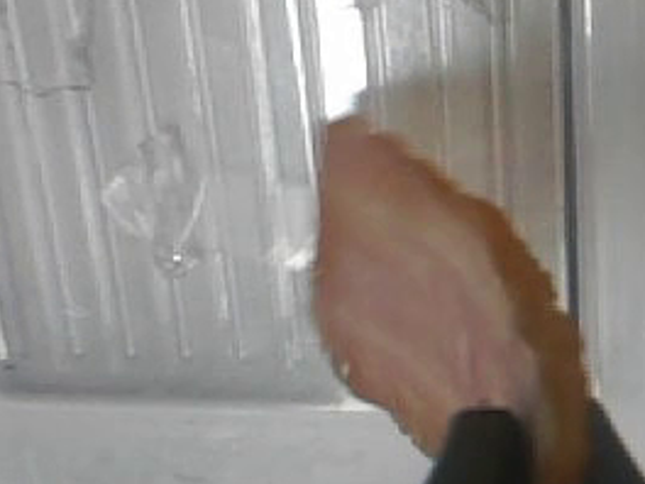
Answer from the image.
How much distance lies between the spot at x=152, y=140 and the spot at x=558, y=257, point to point? Use cm. Format: JSON
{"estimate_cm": 7.6}
depth of the spot at x=186, y=184 relative to the spot at x=487, y=458, how much more
Use cm. Format: JSON
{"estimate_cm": 12.3}
Estimate the camera's range to the spot at x=641, y=238. Use cm. Format: JSON
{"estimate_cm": 20.7}
Would you say the spot at x=3, y=397 sits under 20 centimeters away from the camera? Format: JSON
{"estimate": false}
Find the distance between the spot at x=152, y=140 and the camera. Use cm. Format: JSON
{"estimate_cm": 22.6}
